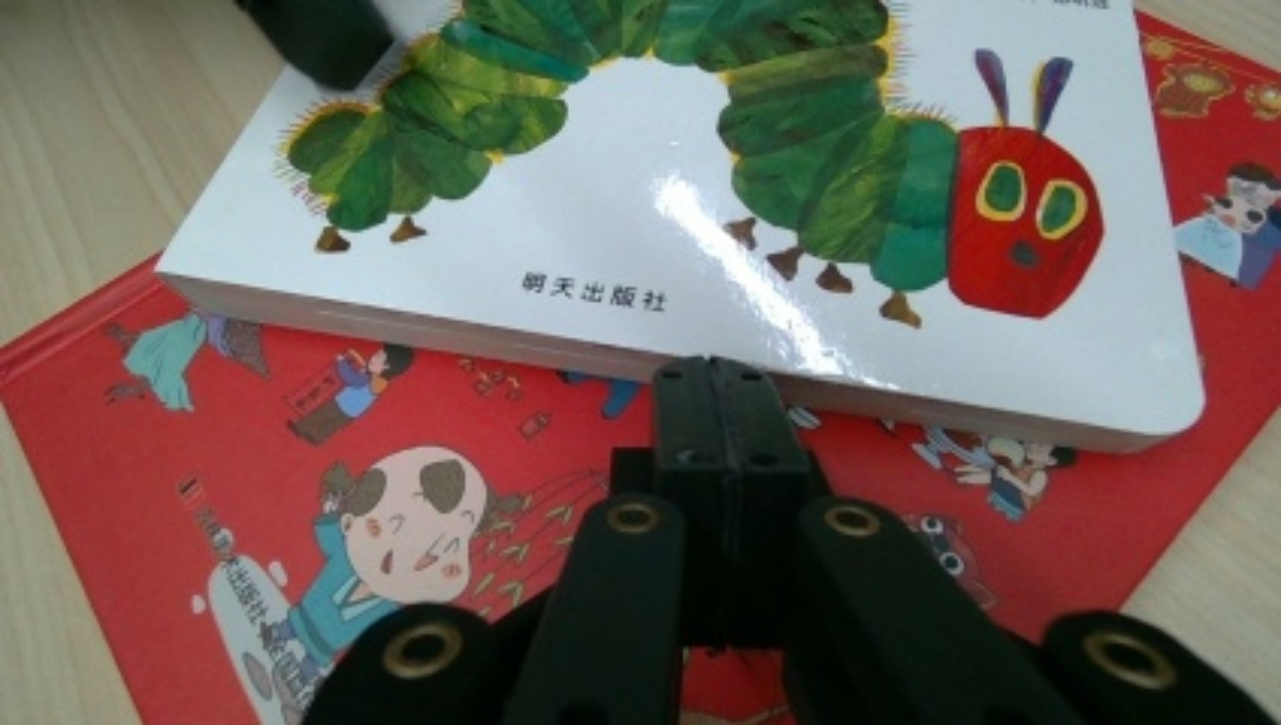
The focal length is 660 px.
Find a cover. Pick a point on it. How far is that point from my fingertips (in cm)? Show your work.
Where the fingertips would meet: pixel (690, 413), depth ≈ 11.2 cm
Cover: pixel (826, 188), depth ≈ 11.0 cm
Ahead = object depth − fingertip depth = 11.0 − 11.2 = -0.2 cm
Right of the fingertips ≈ 2.3 cm
Down from the fingertips ≈ -3.8 cm
Distance = √(ahead² + right² + down²) = √((-0.2)² + 2.3² + (-3.8)²) = 4.4 cm
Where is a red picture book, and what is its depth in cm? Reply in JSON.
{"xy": [303, 478], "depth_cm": 11.6}
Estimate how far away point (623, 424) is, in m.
0.116
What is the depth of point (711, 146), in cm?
11.7
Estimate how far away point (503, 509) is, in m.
0.111
